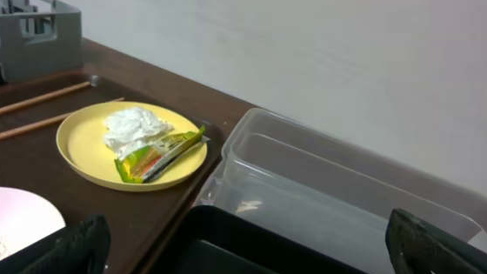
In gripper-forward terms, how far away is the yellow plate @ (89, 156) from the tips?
8.8 inches
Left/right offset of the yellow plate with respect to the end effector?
left 7.3 inches
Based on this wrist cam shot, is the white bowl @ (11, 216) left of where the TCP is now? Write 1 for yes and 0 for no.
1
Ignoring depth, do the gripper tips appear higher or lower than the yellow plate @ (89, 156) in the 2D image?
lower
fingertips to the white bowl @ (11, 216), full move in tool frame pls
left 7.1 inches, then down 3.1 inches, then forward 3.9 inches
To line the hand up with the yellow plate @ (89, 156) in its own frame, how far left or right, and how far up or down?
left 7.3 inches, then down 3.8 inches
